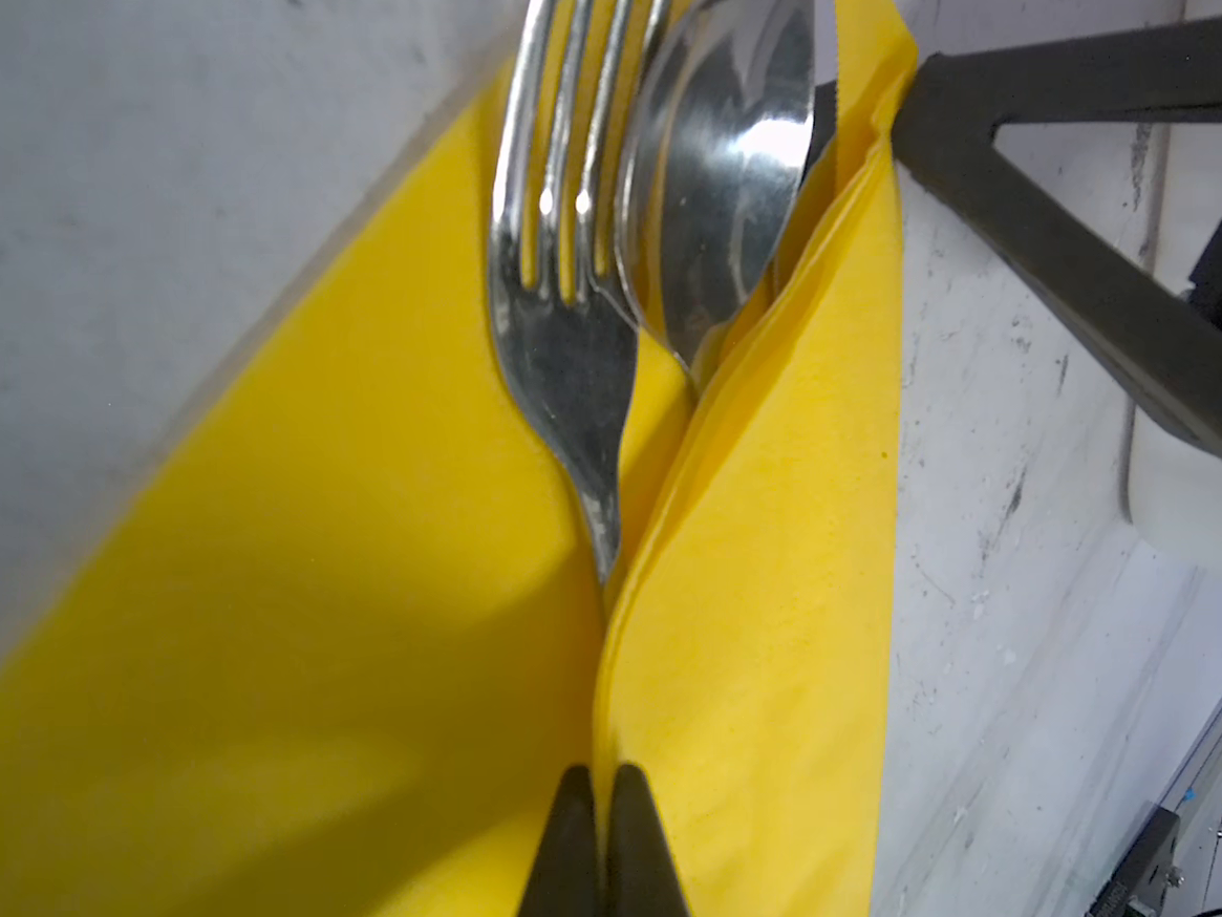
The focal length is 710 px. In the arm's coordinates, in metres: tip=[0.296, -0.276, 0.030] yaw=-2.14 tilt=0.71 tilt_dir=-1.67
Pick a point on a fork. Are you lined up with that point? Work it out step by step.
Fork: pixel (565, 343)
Going straight down, the gripper lands at: (549, 768)
Gap right in the image ≈ 0.000 m
Gap up in the image ≈ 0.058 m
Image right, in the arm's axes = (cos(yaw), sin(yaw)) = (cos(-2.14), sin(-2.14)) = (-0.539, -0.842)
Image up, in the arm's axes = (-sin(yaw), cos(yaw)) = (0.842, -0.539)
Move = gap right · image right + gap up · image up = 0.000 · (-0.539, -0.842) + 0.058 · (0.842, -0.539) = (0.049, -0.031) m
Goal = tip + move = (0.296, -0.276) + (0.049, -0.031) = (0.345, -0.307) m
Distance to move = √(0.049² + (-0.031)²) = 0.058 m
Lined up (within 0.02 m)? 0.058 ≥ 0.02, so no
